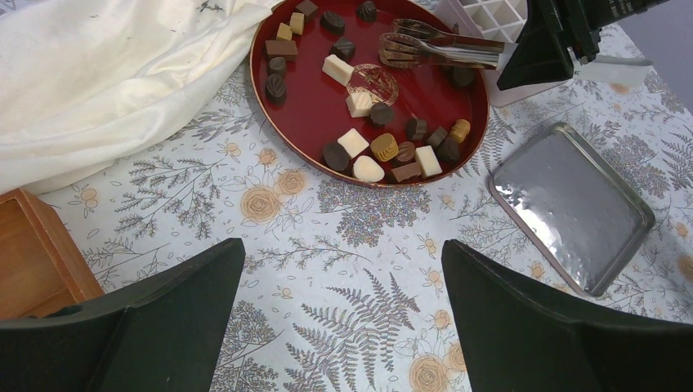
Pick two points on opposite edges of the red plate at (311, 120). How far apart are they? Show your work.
Real size ≈ 29.3 cm
Edge pixels: (256, 93), (486, 93)
Size in pixels = 486 - 256 = 230 px
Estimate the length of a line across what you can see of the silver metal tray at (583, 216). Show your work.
Real size ≈ 19.0 cm
Edge pixels: (519, 150), (626, 263)
Size in pixels = sqrt((626 - 519)^2 + (263 - 150)^2) = 156 px
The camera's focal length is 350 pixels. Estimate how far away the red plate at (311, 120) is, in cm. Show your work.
Distance from the camera = focal length * real size / size in pixels = 350 * 29.3 / 230 = 44.6 cm
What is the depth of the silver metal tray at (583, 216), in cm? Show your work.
Distance from the camera = focal length * real size / size in pixels = 350 * 19.0 / 156 = 42.6 cm
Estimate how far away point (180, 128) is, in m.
0.340
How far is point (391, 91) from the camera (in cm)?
44.9
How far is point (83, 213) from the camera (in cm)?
31.9
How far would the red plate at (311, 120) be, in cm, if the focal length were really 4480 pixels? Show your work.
Distance from the camera = focal length * real size / size in pixels = 4480 * 29.3 / 230 = 570.7 cm
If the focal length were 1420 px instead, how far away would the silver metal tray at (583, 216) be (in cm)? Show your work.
Distance from the camera = focal length * real size / size in pixels = 1420 * 19.0 / 156 = 172.9 cm
